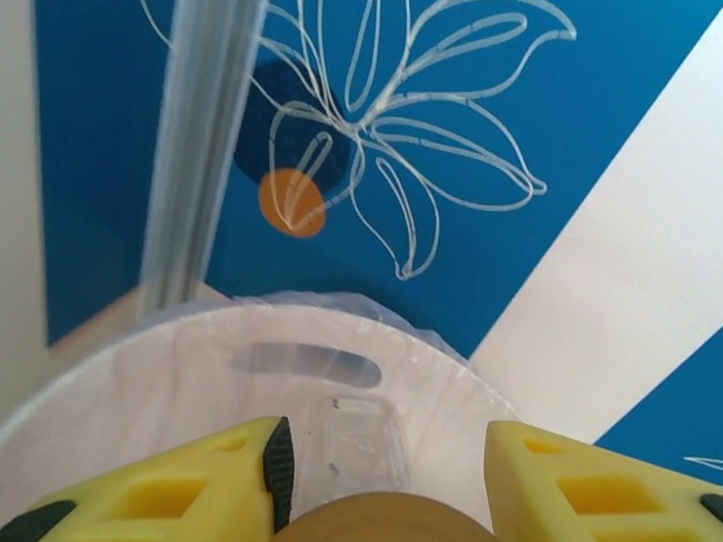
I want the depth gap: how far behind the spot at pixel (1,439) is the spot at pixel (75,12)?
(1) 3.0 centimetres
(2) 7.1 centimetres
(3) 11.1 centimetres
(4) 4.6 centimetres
2
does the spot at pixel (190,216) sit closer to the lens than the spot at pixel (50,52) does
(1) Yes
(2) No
2
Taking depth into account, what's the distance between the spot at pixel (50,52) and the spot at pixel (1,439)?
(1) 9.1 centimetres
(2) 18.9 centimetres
2
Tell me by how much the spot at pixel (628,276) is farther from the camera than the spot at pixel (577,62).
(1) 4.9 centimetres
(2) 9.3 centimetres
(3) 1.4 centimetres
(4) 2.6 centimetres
1
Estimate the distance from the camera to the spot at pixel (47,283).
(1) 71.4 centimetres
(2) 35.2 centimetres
2
